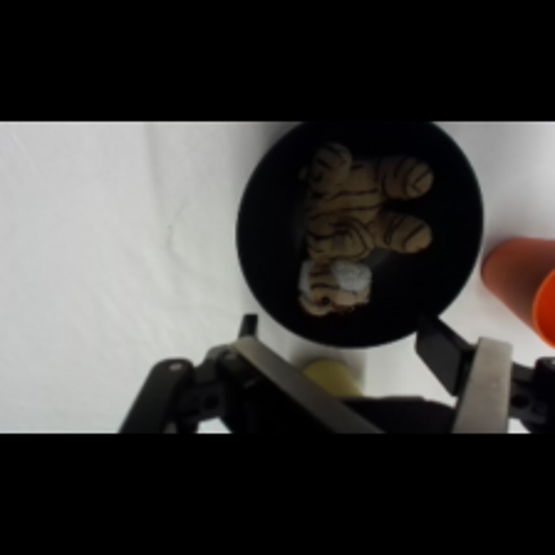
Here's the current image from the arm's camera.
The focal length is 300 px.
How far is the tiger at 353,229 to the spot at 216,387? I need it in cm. 17.2 cm or so.
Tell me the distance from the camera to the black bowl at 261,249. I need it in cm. Approximately 24.8 cm.
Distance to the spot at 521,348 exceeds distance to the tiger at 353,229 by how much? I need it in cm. Approximately 6.7 cm.
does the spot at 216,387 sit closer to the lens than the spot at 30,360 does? yes
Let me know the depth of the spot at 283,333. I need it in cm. I'd estimate 30.9 cm.
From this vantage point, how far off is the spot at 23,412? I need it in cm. The spot at 23,412 sits about 36.0 cm away.
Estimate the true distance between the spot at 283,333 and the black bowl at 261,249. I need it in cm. Estimated: 10.3 cm.
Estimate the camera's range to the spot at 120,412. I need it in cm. That's 35.2 cm.
